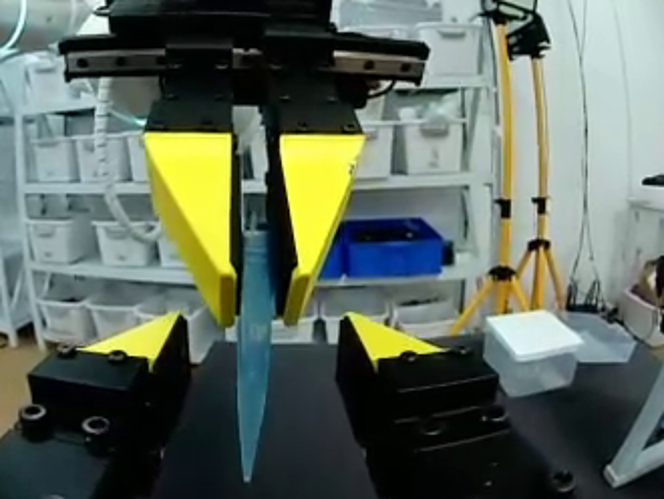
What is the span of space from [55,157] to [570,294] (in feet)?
10.08

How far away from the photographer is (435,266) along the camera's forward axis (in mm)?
1785

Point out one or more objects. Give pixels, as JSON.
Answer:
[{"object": "slim blue tapered tube", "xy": [252, 379]}]

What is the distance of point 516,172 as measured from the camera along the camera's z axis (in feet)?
7.30

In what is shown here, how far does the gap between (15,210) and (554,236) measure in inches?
134.34

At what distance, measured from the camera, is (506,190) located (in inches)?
66.17

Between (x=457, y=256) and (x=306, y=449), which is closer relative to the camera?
(x=306, y=449)

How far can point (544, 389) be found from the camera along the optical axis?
19.32 inches

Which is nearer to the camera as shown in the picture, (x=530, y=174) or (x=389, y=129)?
(x=389, y=129)

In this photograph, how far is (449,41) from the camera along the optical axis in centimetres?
162.4

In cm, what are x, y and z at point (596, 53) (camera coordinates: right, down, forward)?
(174.4, -110.7, 210.7)

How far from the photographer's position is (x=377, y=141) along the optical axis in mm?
1647

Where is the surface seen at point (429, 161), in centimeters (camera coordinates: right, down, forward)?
(41.8, -35.6, 174.1)

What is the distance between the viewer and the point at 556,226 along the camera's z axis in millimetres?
2313

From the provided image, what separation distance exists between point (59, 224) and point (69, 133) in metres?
0.76

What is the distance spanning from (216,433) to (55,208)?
246.3 centimetres

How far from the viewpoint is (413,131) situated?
1.69 meters

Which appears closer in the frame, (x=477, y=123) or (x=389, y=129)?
(x=389, y=129)
